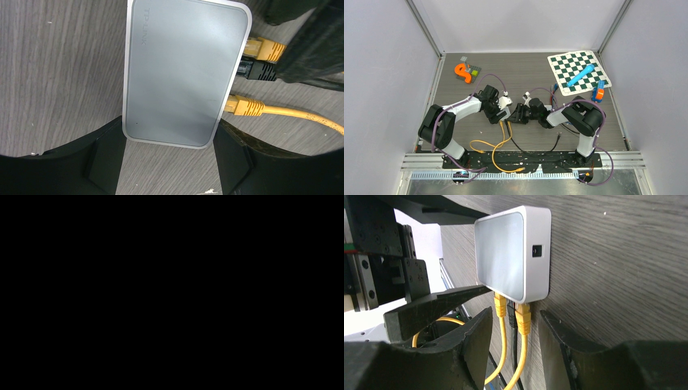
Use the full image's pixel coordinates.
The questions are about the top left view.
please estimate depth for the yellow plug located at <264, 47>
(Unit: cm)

11cm.

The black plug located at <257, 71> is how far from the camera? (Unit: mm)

121mm.

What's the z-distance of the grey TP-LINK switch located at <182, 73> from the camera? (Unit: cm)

11cm.

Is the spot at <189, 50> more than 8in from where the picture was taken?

No.

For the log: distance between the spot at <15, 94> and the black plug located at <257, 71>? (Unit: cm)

19cm.

